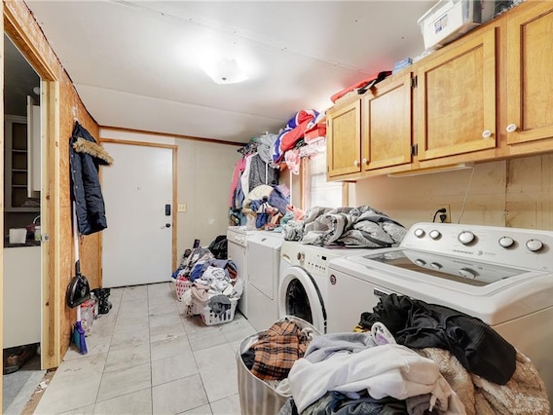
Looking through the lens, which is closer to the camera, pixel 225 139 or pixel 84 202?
pixel 84 202

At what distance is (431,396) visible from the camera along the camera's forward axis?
49 cm

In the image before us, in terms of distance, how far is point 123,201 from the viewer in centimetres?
335

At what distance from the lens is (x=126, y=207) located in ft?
11.1

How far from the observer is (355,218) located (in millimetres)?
1695

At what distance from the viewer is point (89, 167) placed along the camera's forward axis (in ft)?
7.16

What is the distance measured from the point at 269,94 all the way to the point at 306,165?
962 mm

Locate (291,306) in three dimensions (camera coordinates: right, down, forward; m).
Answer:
(0.11, 0.72, 1.78)

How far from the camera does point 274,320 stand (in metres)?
1.95

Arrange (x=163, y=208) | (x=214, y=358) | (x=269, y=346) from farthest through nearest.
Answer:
(x=163, y=208)
(x=214, y=358)
(x=269, y=346)

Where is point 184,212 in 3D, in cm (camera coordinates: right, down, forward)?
(-141, 8, 371)

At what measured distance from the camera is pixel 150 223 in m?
3.50

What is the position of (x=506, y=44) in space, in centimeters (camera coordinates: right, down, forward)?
(94, -67, 102)

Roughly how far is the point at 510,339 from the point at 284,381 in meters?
0.68

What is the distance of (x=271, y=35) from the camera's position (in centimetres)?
151

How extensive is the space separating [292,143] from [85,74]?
1888 mm

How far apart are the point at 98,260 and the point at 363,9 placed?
3.83 metres

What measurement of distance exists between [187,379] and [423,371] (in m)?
1.66

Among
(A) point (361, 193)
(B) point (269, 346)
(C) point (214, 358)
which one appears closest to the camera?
(B) point (269, 346)

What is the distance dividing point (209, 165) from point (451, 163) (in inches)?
130

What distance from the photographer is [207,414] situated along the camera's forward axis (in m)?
1.36

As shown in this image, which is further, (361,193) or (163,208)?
(163,208)

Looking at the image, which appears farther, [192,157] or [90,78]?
[192,157]
